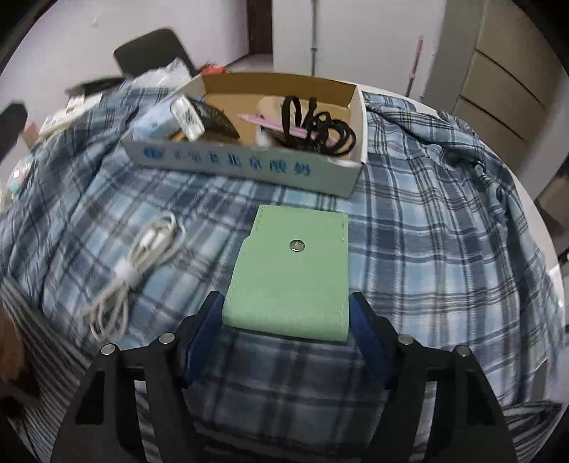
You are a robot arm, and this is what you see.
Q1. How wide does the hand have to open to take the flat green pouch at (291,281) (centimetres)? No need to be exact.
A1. 7 cm.

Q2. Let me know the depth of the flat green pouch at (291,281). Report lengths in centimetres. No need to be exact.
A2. 13 cm.

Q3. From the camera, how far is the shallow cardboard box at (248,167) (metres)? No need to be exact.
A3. 0.17 m.

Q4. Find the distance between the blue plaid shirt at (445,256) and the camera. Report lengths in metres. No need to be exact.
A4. 0.15 m.

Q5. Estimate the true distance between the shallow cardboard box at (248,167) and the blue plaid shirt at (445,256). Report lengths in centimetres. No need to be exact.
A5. 18 cm.

